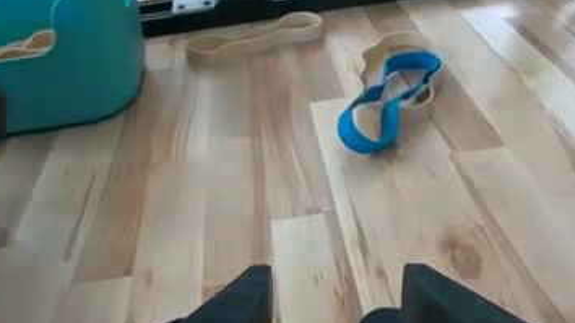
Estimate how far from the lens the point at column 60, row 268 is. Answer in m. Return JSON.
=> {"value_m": 0.331}
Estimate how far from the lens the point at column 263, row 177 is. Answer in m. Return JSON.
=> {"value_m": 0.383}
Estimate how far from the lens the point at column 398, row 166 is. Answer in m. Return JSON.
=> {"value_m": 0.375}
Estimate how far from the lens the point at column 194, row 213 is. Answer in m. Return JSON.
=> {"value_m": 0.359}
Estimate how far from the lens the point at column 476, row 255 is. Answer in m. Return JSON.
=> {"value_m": 0.299}
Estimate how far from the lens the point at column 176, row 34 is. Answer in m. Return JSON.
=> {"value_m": 0.619}
